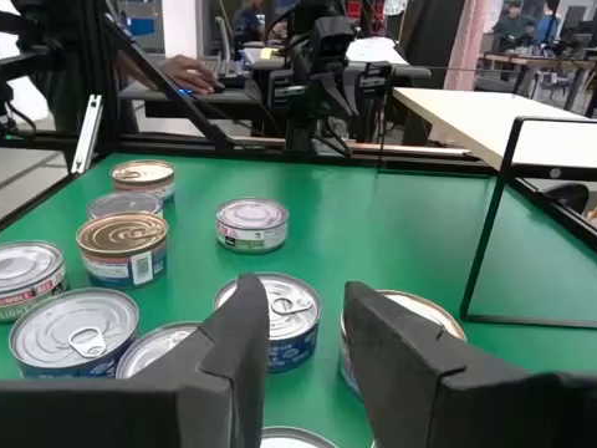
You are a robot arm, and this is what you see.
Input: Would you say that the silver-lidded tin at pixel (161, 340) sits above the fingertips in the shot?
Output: no
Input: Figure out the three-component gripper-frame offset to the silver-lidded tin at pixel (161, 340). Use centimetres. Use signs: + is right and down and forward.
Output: [-9.1, 12.5, 15.0]
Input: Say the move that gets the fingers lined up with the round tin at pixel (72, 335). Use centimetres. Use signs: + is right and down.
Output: [-15.4, 12.0]
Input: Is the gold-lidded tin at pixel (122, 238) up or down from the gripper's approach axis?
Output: down
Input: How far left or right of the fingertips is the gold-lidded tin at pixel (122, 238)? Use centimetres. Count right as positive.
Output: -15.5
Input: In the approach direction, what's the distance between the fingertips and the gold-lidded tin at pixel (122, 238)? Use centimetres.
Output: 26.6
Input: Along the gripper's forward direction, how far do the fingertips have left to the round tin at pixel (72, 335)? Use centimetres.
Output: 14.8
